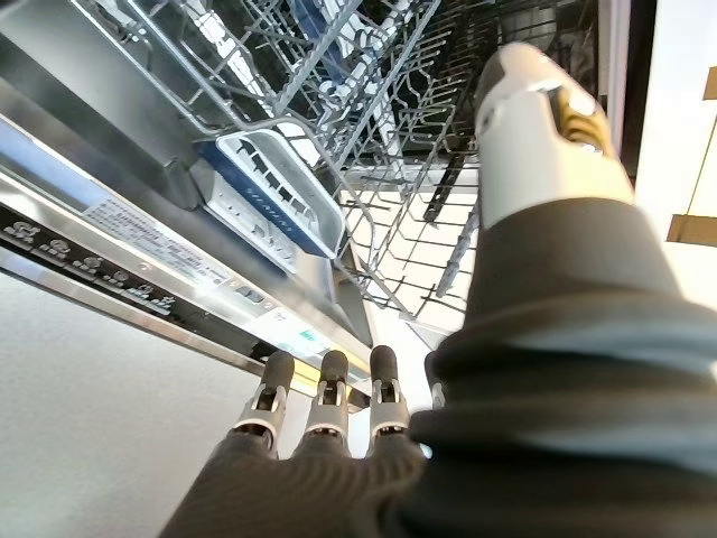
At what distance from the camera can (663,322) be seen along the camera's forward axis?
0.146 feet

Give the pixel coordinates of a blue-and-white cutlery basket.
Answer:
(269, 191)

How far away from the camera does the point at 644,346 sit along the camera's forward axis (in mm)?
45

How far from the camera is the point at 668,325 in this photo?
45 mm
